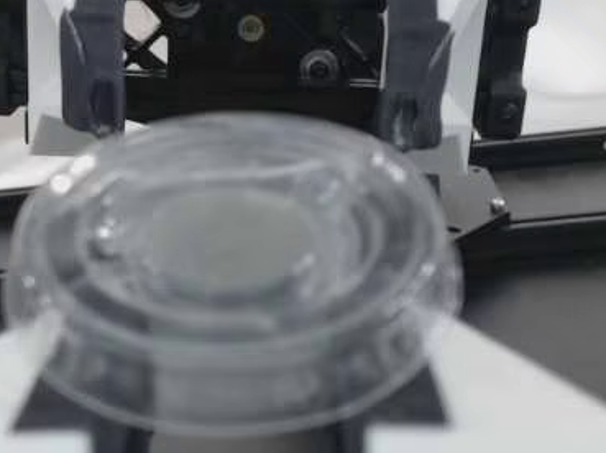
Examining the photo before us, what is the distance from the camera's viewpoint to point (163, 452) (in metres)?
0.471

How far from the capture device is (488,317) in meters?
0.558

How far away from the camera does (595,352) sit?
51.1 centimetres

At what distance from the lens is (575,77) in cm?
89.2

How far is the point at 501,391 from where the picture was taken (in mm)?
80

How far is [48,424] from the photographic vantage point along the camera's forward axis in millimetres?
75

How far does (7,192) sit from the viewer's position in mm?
831

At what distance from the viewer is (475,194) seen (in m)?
0.636

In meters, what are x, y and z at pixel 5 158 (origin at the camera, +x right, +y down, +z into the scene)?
(-0.257, -0.059, 0.896)

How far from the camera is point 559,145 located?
0.760 meters
